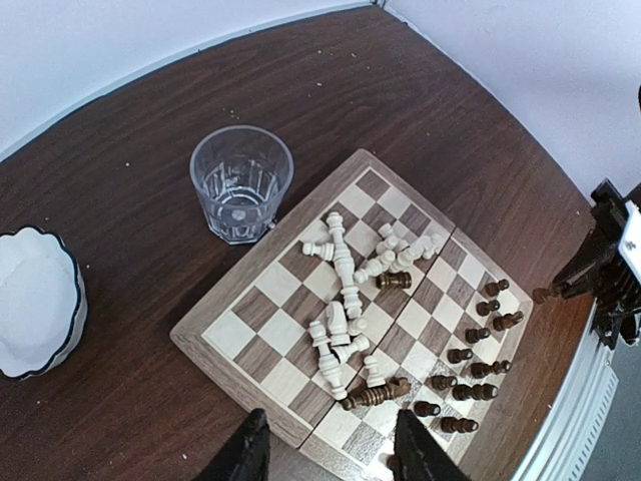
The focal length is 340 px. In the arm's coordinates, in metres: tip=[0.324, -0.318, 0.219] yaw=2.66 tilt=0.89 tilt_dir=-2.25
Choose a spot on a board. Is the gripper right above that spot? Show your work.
Board: pixel (243, 335)
Where the gripper would land: (278, 408)
Offset right in the image ≈ -0.032 m
Offset up in the image ≈ 0.060 m
Image right, in the arm's axes = (cos(yaw), sin(yaw)) = (cos(2.66), sin(2.66)) = (-0.886, 0.463)
Image up, in the arm's axes = (-sin(yaw), cos(yaw)) = (-0.463, -0.886)
Move = offset right * image right + offset up * image up = -0.032 * (-0.886, 0.463) + 0.060 * (-0.463, -0.886) = (0.001, -0.068) m
New position = tip + move = (0.324, -0.318) + (0.001, -0.068) = (0.325, -0.386) m
Length of the move = sqrt(0.001^2 + (-0.068)^2) = 0.068 m
Lined up (within 0.02 m)? 0.068 >= 0.02, so no
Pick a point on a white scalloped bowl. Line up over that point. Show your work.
White scalloped bowl: pixel (43, 300)
Where the gripper would land: (278, 408)
Offset right in the image ≈ -0.237 m
Offset up in the image ≈ 0.066 m
Image right, in the arm's axes = (cos(yaw), sin(yaw)) = (cos(2.66), sin(2.66)) = (-0.886, 0.463)
Image up, in the arm's axes = (-sin(yaw), cos(yaw)) = (-0.463, -0.886)
Move = offset right * image right + offset up * image up = -0.237 * (-0.886, 0.463) + 0.066 * (-0.463, -0.886) = (0.179, -0.168) m
New position = tip + move = (0.324, -0.318) + (0.179, -0.168) = (0.503, -0.486) m
Length of the move = sqrt(0.179^2 + (-0.168)^2) = 0.245 m
Lined up to begin with (within 0.02 m)? 0.245 >= 0.02, so no
